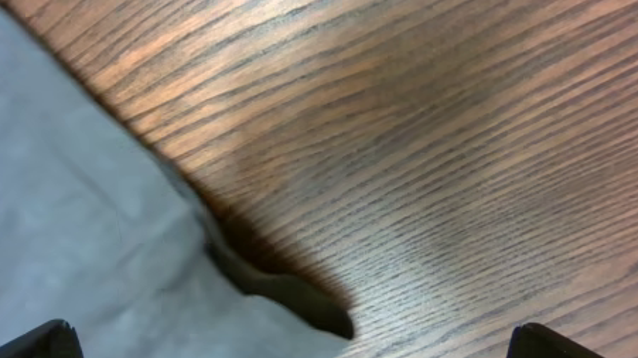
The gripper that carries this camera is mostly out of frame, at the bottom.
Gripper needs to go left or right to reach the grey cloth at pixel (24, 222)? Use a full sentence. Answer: With the gripper as reference, the grey cloth sits to the left.
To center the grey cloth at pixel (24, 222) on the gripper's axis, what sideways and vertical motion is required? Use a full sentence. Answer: To line the gripper up with the grey cloth at pixel (24, 222) in its own frame, it should move 125 mm to the left and 35 mm down.
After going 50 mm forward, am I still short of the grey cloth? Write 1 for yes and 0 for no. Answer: 1
